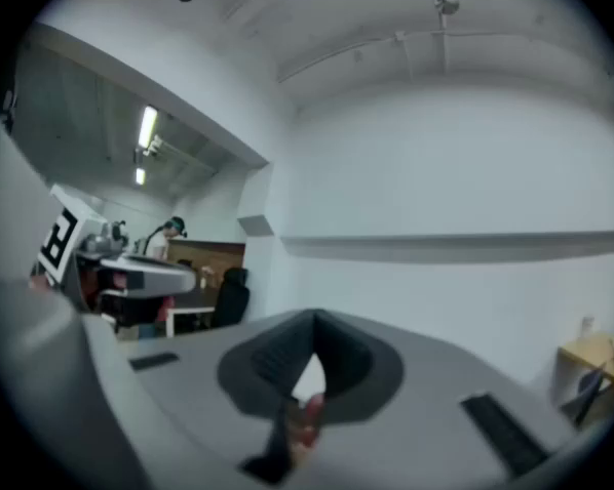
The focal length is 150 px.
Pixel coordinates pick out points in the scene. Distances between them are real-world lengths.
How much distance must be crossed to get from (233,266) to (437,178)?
2.231 m

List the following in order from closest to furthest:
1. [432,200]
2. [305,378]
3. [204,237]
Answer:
[432,200], [305,378], [204,237]

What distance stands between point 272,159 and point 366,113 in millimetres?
987

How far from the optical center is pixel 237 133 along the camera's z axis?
3.456ft

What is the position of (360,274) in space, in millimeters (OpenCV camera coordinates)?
(375, 208, 1037)

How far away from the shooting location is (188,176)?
3.679 metres

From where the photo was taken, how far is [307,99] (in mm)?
1532

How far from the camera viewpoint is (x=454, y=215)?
24.92 inches

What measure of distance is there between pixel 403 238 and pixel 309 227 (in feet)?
2.145

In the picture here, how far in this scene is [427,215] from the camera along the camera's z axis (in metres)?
0.718

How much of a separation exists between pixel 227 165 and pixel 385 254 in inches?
123.36

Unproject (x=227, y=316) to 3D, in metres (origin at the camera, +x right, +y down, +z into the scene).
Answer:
(-0.700, 0.633, 1.232)

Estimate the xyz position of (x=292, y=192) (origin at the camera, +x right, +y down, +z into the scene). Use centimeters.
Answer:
(-13.7, -47.7, 134.5)

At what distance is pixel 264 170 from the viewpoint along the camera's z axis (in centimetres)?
135.1

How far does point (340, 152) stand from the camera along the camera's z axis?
1139mm

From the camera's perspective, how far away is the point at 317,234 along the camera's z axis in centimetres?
110.0

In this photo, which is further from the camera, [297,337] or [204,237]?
[204,237]

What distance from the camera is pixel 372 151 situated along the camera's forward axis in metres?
0.982

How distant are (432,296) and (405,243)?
0.380m

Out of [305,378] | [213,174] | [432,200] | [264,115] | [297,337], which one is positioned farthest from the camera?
[213,174]

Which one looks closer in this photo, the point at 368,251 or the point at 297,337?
the point at 297,337

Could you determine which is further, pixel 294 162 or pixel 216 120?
pixel 294 162

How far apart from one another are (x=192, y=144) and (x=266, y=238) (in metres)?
3.361
